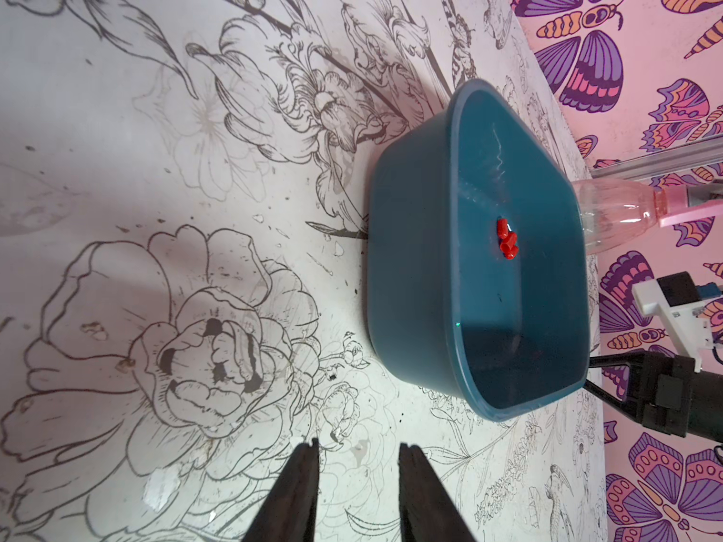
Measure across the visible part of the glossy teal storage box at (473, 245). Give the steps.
Actual size ≈ 14.5 cm
Opposite edges: (464, 84), (483, 417)
Apparent size = √((483 − 464)² + (417 − 84)²) = 334 px
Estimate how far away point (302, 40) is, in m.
0.172
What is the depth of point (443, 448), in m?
0.233
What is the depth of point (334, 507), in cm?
16.3
